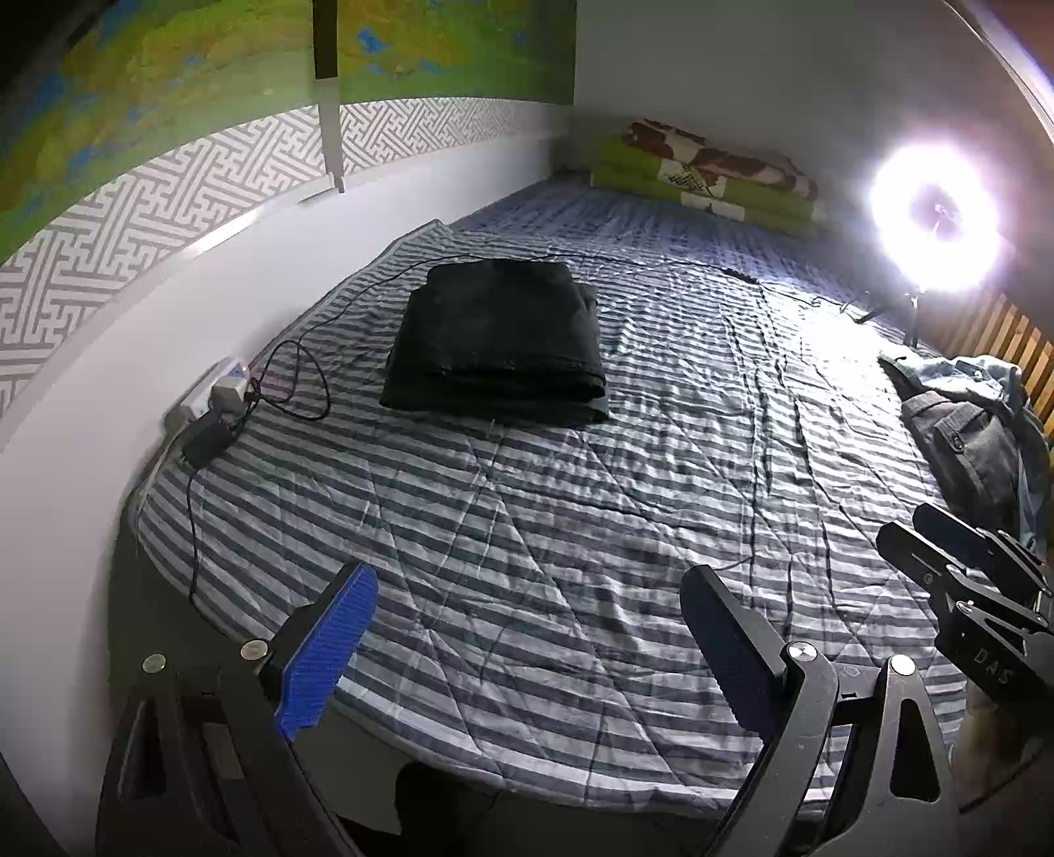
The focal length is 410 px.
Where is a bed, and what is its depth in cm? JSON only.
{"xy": [593, 527], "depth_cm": 35.4}
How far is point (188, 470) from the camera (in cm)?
41.1
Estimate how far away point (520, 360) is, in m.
0.416
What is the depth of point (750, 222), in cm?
111.6
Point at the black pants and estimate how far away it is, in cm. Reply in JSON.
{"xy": [498, 341], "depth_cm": 43.4}
